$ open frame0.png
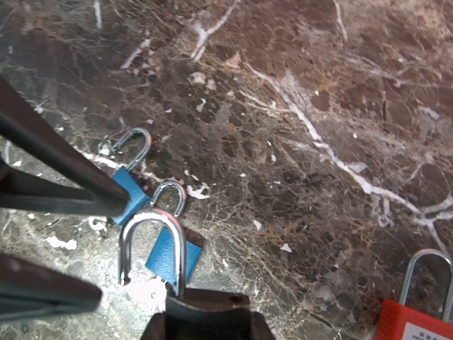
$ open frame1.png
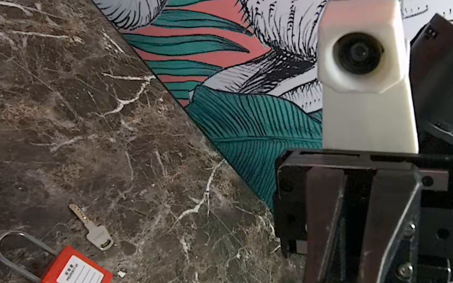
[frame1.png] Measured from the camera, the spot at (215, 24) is 27.8 inches away.
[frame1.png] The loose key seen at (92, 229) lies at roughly 15.5 inches from the camera.
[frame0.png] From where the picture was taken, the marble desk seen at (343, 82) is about 8.6 inches away.
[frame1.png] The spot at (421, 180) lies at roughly 6.9 inches from the camera.
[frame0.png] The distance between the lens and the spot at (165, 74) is 9.1 inches.
